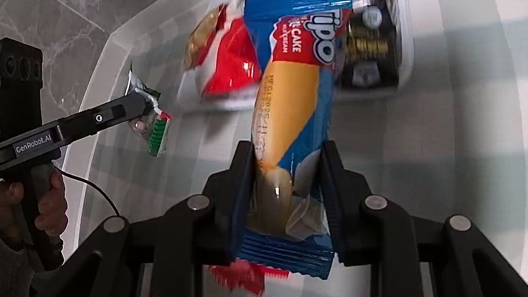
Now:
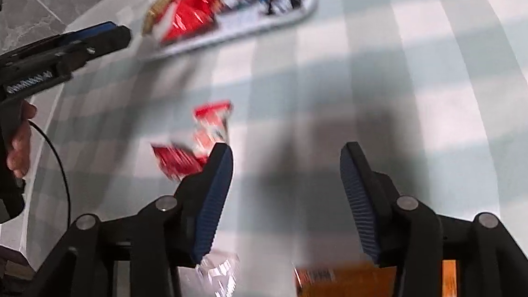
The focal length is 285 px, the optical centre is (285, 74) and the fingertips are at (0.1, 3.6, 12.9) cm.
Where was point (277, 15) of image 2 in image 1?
[360, 88]
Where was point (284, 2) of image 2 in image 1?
[371, 72]
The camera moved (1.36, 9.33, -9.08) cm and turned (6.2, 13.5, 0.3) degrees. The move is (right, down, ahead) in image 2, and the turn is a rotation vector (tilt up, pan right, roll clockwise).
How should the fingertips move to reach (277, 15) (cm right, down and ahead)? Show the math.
Same point in image 1: (360, 88)
Lens distortion: small
Corrected for the turn = (360, 88) rotated by (-6.2, -13.5, -0.3) degrees = (292, 118)
Parallax in y = 118 − 15 = 103 px
Pixels from centre = 118 − 74 = 44 px
Depth = (focal length × move down − pixels from centre × move ahead) ÷ parallax = (285 × 9.33 − 44 × (-9.08)) ÷ 103 = (2659.05 − (-399.52)) ÷ 103 = 3058.57 ÷ 103 = 29.7 cm
Right of the camera = (x − centre x) × depth ÷ focal length = (277 − 285) × 29.7 ÷ 285 = -0.8 cm
Down from the camera = (y − centre y) × depth ÷ focal length = (15 − 74) × 29.7 ÷ 285 = -6.1 cm
From the fingertips = (right, down, depth) − fingertips = (-0.8, -6.1, 29.7) − (0.1, 3.6, 12.9) = (-0.9, -9.7, 16.8) cm
Between the fingers? no
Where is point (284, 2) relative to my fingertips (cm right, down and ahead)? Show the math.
Same point in image 1: (371, 72)
Lens distortion: small
Corrected for the turn = (371, 72) rotated by (-6.2, -13.5, -0.3) degrees = (302, 102)
Parallax in y = 102 − 2 = 100 px
Pixels from centre = 102 − 74 = 28 px
Depth = (focal length × move down − pixels from centre × move ahead) ÷ parallax = (285 × 9.33 − 28 × (-9.08)) ÷ 100 = (2659.05 − (-254.24)) ÷ 100 = 2913.29 ÷ 100 = 29.1 cm
Right of the camera = (x − centre x) × depth ÷ focal length = (284 − 285) × 29.1 ÷ 285 = -0.1 cm
Down from the camera = (y − centre y) × depth ÷ focal length = (2 − 74) × 29.1 ÷ 285 = -7.4 cm
From the fingertips = (right, down, depth) − fingertips = (-0.1, -7.4, 29.1) − (0.1, 3.6, 12.9) = (-0.2, -11.0, 16.2) cm
Between the fingers? no
